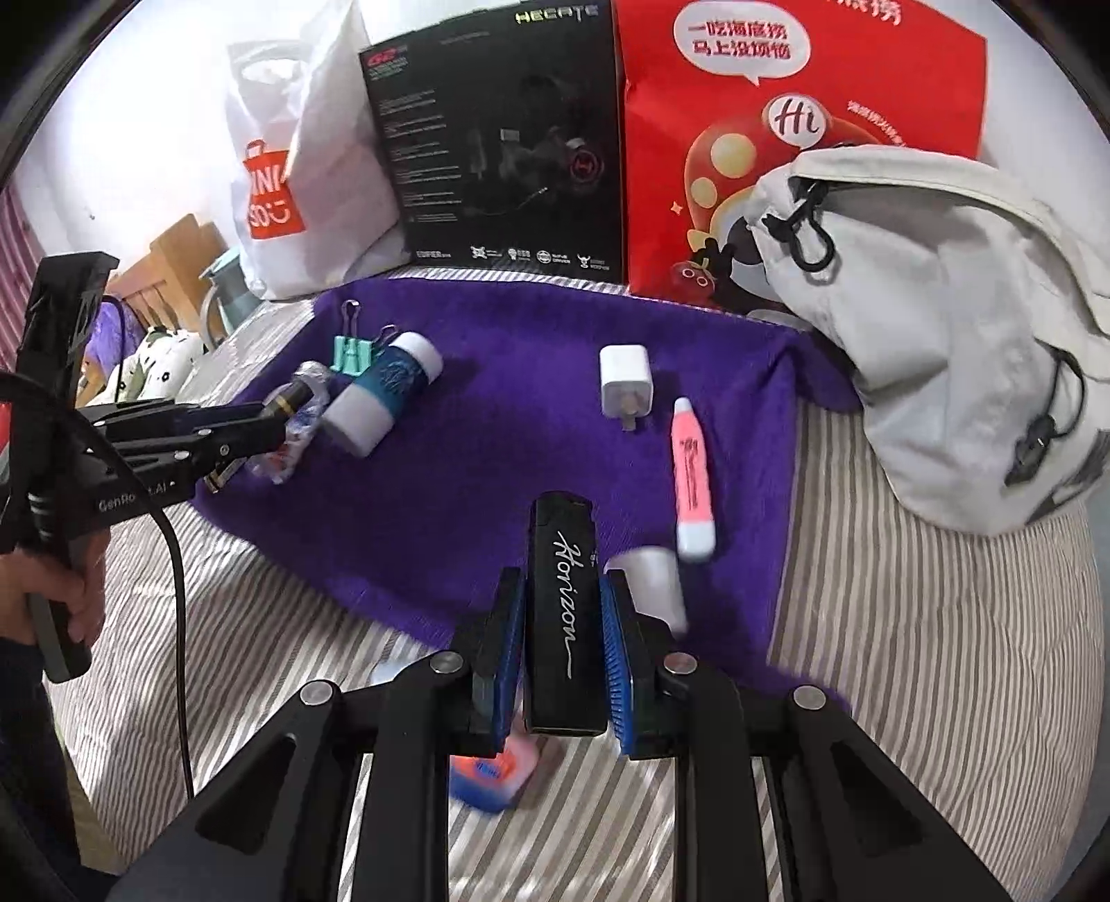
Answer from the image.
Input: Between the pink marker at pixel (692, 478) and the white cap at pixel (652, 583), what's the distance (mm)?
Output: I'd say 60 millimeters.
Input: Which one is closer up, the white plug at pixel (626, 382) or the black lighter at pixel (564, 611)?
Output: the black lighter
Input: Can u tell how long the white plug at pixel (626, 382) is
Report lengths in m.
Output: Best guess, 0.046 meters.
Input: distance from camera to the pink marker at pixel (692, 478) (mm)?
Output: Somewhere near 186 millimeters.
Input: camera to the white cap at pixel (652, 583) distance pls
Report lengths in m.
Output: Somewhere near 0.145 meters.
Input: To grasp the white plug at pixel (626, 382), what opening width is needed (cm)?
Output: I'd say 2.7 centimeters.
